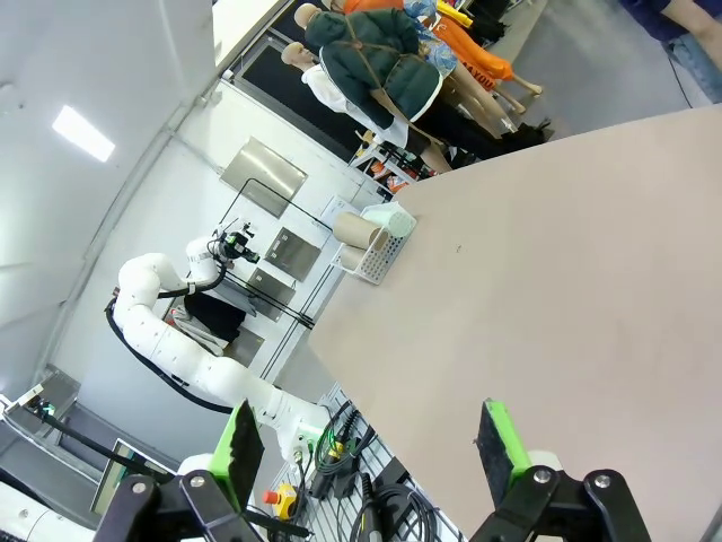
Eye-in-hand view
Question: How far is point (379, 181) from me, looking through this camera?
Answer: 368.3 cm.

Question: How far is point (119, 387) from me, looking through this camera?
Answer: 356.9 cm.

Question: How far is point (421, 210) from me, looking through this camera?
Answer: 100.5 cm.

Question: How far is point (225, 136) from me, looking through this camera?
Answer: 394.7 cm.

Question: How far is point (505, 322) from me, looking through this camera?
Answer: 52.8 cm.

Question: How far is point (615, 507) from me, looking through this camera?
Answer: 7.4 cm.

